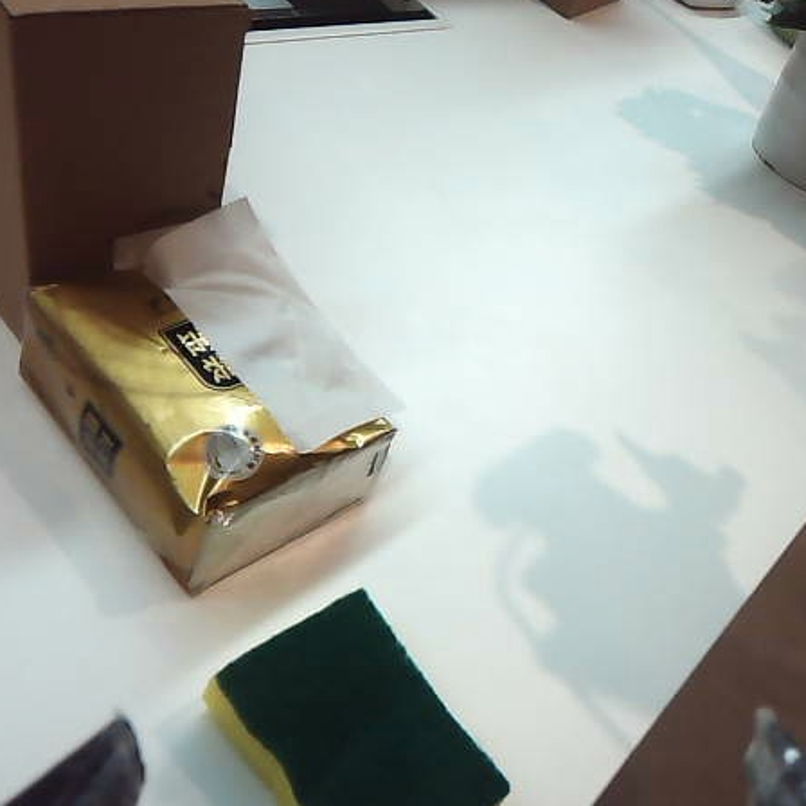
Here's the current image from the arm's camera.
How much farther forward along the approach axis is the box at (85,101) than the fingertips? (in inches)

10.1 in

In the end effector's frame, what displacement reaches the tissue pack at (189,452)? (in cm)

Left: 12.4 cm, down: 8.7 cm, forward: 21.0 cm

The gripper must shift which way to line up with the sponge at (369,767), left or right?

Left

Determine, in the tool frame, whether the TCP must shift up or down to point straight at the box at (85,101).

Up

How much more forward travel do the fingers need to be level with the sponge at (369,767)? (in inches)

5.4 in

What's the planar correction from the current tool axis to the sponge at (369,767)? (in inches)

Left: 1.9 in, down: 6.9 in

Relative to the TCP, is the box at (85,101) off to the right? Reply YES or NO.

NO

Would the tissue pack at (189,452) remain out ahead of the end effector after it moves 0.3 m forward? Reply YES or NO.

NO

